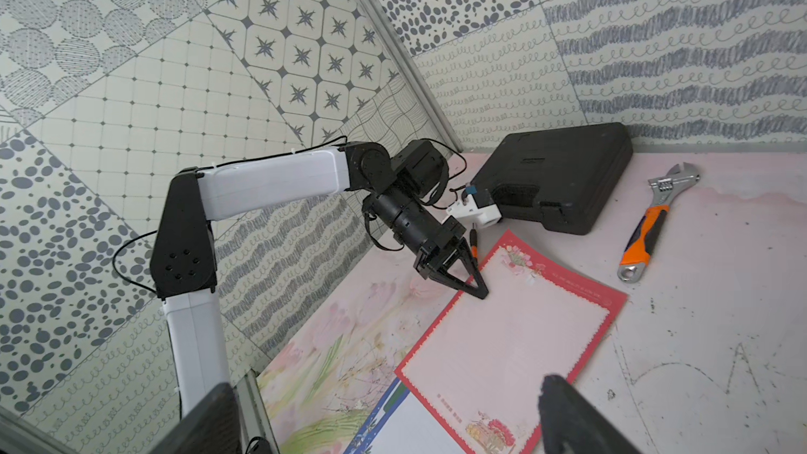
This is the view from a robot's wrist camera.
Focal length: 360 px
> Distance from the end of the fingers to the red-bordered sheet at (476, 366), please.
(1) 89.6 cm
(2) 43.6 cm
(2) 43.6 cm
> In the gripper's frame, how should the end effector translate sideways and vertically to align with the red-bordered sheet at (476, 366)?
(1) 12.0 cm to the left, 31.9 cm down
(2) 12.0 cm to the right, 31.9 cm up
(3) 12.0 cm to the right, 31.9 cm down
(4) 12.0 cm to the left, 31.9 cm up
(3) 12.0 cm to the right, 31.9 cm down
